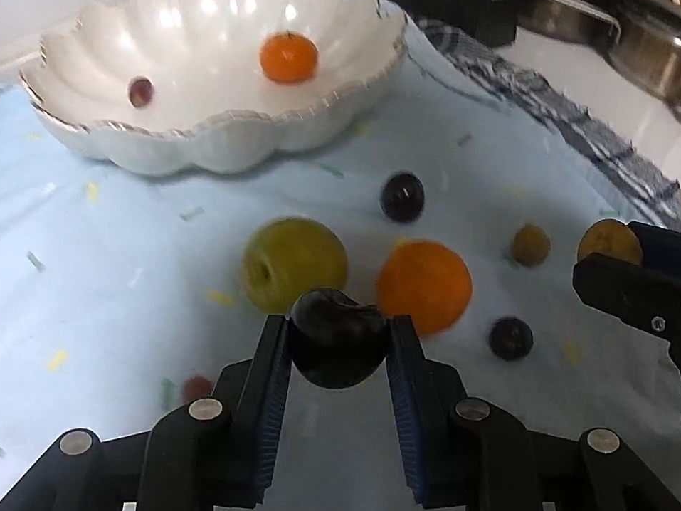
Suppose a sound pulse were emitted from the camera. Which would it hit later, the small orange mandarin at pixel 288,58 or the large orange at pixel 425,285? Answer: The small orange mandarin.
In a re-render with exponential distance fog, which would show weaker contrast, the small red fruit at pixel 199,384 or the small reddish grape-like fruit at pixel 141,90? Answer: The small reddish grape-like fruit.
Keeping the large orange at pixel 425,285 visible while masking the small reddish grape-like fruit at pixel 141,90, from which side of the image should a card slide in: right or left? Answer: Left.
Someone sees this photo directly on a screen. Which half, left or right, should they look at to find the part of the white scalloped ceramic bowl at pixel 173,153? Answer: Left.
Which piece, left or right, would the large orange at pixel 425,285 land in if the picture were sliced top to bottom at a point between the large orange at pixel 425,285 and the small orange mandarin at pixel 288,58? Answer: Right.
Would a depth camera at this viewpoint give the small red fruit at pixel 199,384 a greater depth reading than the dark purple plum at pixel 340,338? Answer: Yes.
